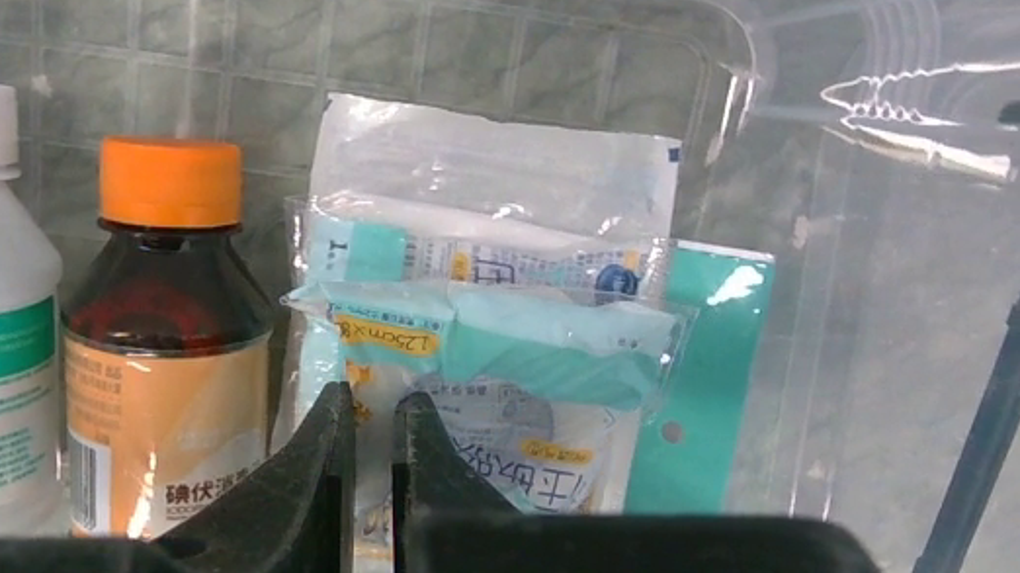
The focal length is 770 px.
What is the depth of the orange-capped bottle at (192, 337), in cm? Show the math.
Actual span ≈ 4.0 cm
Opposite edges: (65, 337), (268, 337)
Span in pixels = 268 - 65 = 203 px
Depth = focal length * actual span / span in pixels = 770 * 4.0 / 203 = 15.2 cm
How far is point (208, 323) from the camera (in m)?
0.155
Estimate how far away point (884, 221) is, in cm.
19.1
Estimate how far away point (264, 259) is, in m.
0.191
